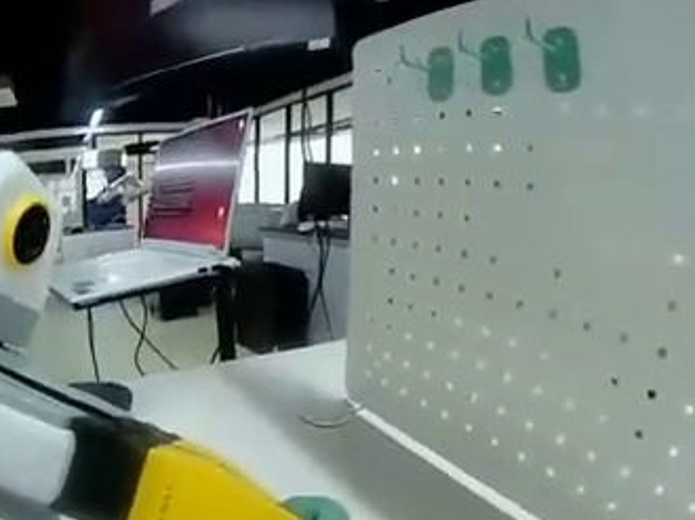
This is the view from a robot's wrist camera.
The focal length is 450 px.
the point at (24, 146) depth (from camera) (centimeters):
482.1
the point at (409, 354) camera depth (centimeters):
36.9
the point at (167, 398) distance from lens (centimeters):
44.5
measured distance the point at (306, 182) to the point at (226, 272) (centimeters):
227.9
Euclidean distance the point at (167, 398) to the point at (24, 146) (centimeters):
630.8
